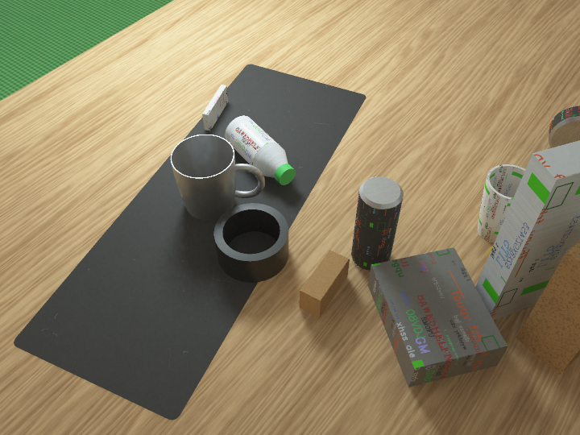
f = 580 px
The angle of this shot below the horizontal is 50°.
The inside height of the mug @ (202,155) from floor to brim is 3.6 inches.
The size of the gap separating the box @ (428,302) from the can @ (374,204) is 0.7 inches.
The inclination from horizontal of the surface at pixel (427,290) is 0°.
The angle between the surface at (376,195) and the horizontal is 0°.
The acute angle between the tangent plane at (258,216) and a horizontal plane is 90°.
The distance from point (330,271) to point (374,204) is 4.3 inches.
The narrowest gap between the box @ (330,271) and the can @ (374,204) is 0.8 inches.
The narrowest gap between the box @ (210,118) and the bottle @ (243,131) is 2.0 inches.
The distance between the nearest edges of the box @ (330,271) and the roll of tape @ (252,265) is 2.0 inches.
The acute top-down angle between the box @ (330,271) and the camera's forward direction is 32°.
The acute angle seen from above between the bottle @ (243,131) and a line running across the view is 53°.
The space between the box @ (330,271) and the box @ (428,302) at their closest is 1.2 inches.
